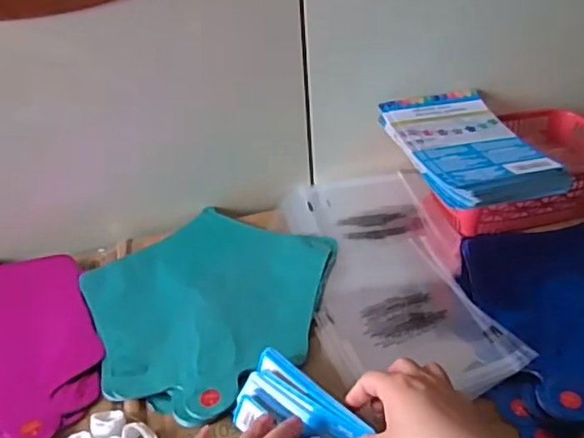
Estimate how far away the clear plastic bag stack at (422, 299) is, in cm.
61.3
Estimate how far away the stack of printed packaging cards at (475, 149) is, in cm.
63.1
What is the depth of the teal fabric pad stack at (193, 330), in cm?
58.2
